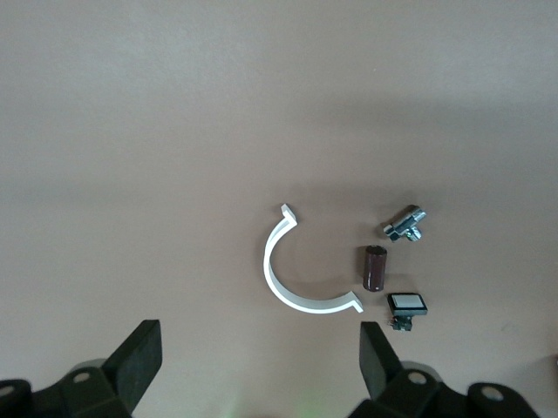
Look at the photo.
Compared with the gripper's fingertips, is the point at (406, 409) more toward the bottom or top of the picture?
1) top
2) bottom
2) bottom

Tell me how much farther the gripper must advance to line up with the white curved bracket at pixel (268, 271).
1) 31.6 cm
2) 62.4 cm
1) 31.6 cm

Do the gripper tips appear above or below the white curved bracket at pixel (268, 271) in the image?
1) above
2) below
2) below

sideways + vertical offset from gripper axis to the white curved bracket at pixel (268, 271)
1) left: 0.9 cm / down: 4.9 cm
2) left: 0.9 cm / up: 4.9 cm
1) left: 0.9 cm / down: 4.9 cm

